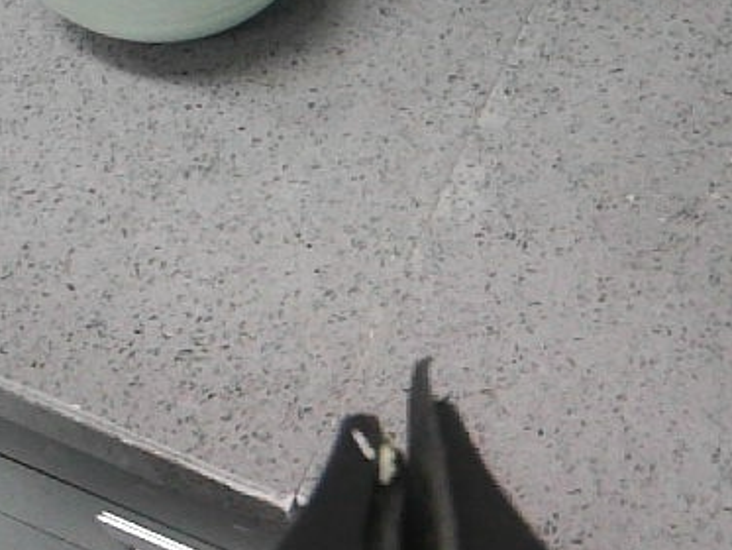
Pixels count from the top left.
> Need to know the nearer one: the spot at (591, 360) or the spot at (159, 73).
The spot at (591, 360)
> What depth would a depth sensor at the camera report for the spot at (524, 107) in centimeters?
36.2 cm
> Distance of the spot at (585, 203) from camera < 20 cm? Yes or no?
No
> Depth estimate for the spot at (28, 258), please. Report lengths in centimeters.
33.4 cm
